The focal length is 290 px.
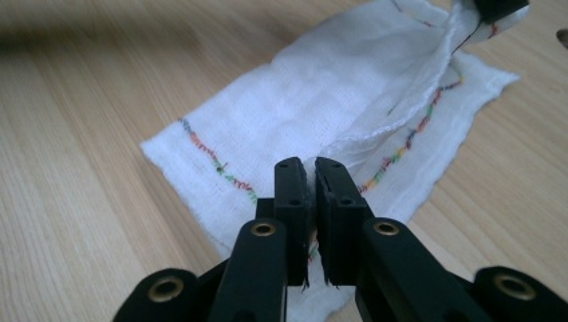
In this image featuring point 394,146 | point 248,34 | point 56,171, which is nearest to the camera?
point 56,171

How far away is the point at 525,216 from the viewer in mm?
182

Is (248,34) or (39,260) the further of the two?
(248,34)

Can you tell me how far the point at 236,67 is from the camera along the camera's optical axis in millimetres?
220

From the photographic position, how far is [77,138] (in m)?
0.173

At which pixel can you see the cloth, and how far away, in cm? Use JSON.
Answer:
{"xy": [315, 101], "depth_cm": 20.4}

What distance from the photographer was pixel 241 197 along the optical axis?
164 mm

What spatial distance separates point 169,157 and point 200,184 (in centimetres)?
2.6

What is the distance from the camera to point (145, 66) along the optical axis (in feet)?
0.688

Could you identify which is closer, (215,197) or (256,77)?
(215,197)

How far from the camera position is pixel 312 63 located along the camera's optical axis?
0.223 m

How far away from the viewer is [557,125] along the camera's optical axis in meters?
0.228

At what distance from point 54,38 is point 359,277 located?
0.870 ft

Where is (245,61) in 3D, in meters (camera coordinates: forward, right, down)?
(0.224, -0.029, -0.077)

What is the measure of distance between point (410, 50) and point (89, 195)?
0.249m

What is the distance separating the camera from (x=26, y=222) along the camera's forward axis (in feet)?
0.480

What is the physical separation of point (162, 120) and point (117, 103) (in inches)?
1.30

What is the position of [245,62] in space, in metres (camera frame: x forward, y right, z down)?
(0.224, -0.029, -0.076)
